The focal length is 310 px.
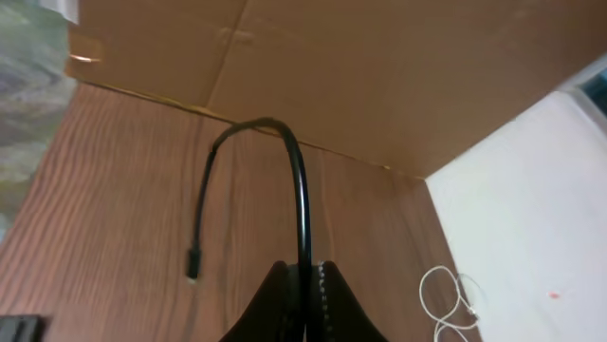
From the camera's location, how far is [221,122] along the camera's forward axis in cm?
60.2

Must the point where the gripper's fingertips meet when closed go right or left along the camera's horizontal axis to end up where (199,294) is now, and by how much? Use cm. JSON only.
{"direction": "left", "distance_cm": 14.3}

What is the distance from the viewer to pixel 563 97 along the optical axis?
1.953ft

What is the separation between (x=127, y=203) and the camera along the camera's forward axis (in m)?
0.433

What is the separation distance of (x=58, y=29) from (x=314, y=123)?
0.438 metres

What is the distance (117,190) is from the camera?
1.431 ft

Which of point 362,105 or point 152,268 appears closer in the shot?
point 152,268

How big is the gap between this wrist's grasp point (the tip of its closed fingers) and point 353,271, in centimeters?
50.1

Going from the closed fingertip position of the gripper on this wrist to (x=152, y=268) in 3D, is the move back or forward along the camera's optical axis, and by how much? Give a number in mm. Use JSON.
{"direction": "forward", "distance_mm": 309}

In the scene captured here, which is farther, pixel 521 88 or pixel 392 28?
pixel 521 88

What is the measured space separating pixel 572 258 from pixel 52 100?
3.016 ft

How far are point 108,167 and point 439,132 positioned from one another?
647 mm

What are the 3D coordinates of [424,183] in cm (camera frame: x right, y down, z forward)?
(32.6, 3.4, 84.5)

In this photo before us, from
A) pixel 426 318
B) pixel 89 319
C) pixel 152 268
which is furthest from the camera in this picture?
pixel 426 318

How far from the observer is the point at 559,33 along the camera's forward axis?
503 millimetres

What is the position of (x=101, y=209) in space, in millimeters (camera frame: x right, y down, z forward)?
(-276, 51, 413)

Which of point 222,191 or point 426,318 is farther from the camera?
point 426,318

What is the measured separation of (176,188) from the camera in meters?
0.482

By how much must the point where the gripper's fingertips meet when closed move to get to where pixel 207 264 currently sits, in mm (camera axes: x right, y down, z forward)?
(-141, 100, 347)

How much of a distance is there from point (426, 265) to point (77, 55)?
75.6 centimetres

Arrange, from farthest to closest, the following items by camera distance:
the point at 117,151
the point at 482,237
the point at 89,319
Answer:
the point at 482,237, the point at 117,151, the point at 89,319

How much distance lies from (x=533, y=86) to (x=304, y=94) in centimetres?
45.1

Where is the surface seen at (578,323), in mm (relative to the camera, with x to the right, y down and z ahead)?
(455, 253, 511)

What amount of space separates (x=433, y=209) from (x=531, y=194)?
0.231 metres

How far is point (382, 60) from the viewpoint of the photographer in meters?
0.523

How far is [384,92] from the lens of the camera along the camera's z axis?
0.585 metres

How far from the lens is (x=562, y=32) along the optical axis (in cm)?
50.2
